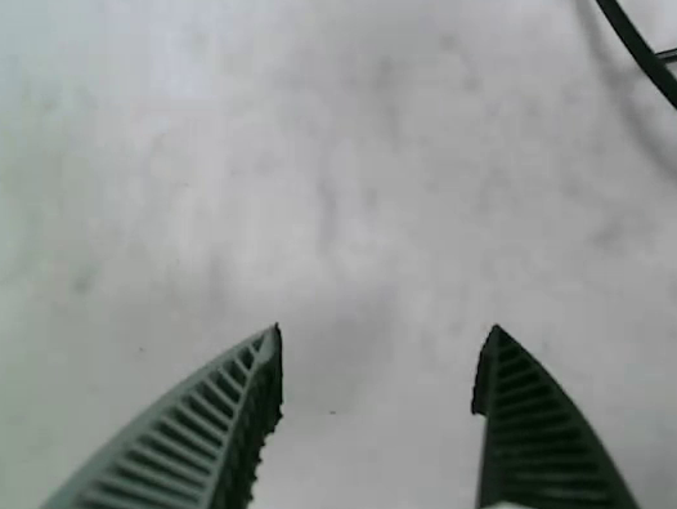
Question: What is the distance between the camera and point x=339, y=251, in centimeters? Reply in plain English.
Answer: Seen from the camera, point x=339, y=251 lies at a depth of 16.4 cm.

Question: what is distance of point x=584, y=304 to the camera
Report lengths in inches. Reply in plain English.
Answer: Point x=584, y=304 lies at roughly 6.0 in from the camera.

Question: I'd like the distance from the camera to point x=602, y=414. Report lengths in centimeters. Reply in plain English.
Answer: Point x=602, y=414 has a depth from the camera of 14.9 cm.

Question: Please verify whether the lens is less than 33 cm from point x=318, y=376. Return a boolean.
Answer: True

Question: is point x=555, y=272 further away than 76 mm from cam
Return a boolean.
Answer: True

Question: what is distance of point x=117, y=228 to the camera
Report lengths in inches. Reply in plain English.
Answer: The camera is separated from point x=117, y=228 by 6.8 in.

